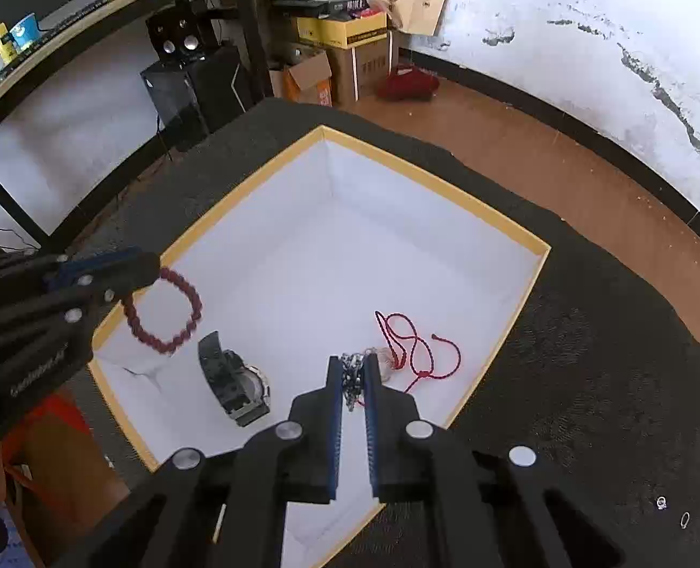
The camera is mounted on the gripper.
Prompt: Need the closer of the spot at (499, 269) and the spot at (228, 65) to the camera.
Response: the spot at (499, 269)

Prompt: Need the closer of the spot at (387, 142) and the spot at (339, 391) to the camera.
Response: the spot at (339, 391)

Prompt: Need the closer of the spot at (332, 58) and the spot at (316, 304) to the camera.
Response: the spot at (316, 304)

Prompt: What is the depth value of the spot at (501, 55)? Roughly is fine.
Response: about 107 centimetres

